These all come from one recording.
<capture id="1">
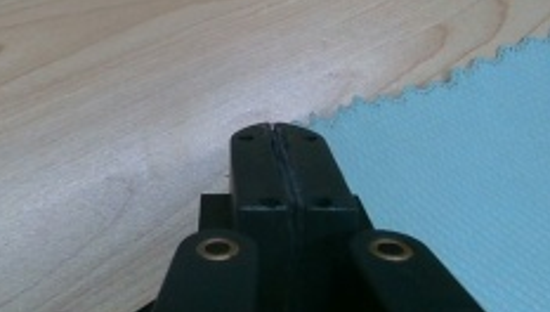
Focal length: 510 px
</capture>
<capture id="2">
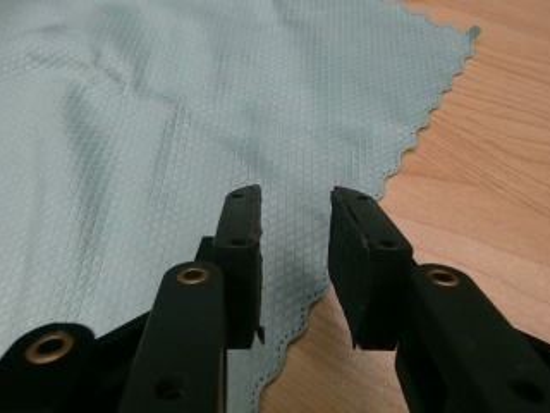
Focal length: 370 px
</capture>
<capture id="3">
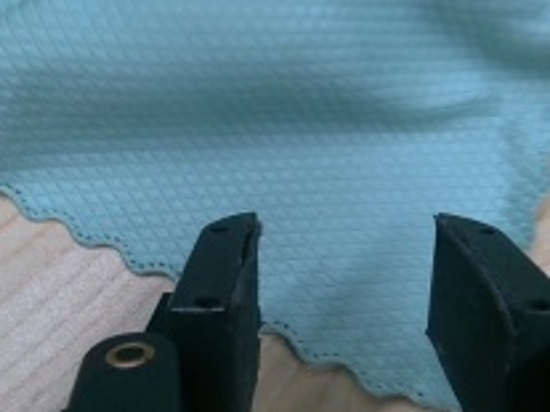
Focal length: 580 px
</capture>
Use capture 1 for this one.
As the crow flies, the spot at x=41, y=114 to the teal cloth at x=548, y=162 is 174 millimetres.
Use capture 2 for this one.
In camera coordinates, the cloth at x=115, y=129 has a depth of 152 millimetres.
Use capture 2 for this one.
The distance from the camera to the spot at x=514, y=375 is 49 millimetres.
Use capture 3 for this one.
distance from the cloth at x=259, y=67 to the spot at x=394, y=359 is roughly 70 millimetres
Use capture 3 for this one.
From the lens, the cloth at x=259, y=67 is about 131 millimetres away.
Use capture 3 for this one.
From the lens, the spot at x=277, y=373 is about 117 millimetres away.
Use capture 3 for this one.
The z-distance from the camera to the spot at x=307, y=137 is 135 millimetres.
